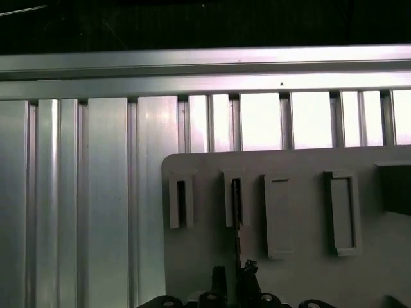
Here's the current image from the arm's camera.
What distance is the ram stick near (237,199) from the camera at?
16.9cm
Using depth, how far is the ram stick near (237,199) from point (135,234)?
8.3cm
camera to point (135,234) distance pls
19.0cm
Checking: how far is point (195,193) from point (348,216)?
10.9cm
